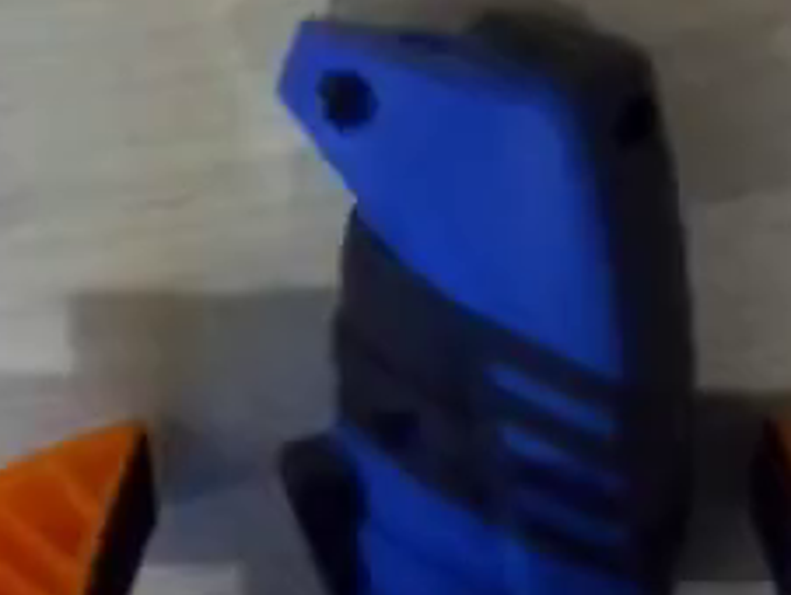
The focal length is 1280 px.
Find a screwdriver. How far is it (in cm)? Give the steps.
Location: (481, 491)
Opposite edges: (303, 528), (684, 525)
Size in the image = √((684 - 303)² + (528 - 525)²) = 381 px
True size ≈ 5.2 cm
Distance = focal length · true size / size in the image = 1280 · 5.2 / 381 = 17.5 cm
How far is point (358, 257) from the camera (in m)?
0.158
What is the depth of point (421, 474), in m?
0.162
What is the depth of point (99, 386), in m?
0.196
